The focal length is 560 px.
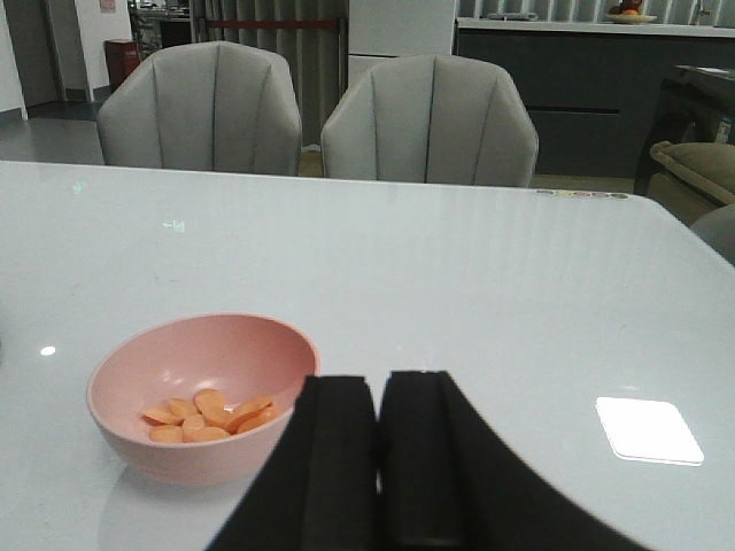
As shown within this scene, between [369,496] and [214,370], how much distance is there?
0.334 meters

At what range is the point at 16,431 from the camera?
0.374 metres

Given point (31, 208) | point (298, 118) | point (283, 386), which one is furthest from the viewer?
point (298, 118)

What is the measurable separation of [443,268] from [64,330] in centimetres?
37.1

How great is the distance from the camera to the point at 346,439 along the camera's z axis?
3.69 inches

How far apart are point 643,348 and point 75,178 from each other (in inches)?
32.23

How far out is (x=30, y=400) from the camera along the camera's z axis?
402mm

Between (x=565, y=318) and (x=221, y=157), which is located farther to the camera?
(x=221, y=157)

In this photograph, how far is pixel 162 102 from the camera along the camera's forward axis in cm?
135.7

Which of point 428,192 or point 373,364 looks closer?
point 373,364

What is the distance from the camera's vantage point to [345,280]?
585 millimetres

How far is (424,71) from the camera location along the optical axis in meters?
1.303

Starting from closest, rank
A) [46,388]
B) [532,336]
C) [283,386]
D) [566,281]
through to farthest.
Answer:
[283,386] → [46,388] → [532,336] → [566,281]

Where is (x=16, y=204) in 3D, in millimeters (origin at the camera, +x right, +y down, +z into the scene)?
(-470, -77, 770)

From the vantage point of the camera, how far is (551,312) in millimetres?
536

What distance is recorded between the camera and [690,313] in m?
0.541

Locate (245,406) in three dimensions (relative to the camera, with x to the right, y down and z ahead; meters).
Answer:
(-0.079, 0.097, 0.378)

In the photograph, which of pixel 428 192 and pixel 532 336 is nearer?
pixel 532 336

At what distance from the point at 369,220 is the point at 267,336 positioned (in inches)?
14.68

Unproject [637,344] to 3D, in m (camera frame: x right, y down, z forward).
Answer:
(0.235, 0.071, 0.490)

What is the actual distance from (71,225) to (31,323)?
0.810 ft

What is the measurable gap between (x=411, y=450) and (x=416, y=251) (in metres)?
0.567

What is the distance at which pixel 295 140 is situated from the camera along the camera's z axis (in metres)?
1.269
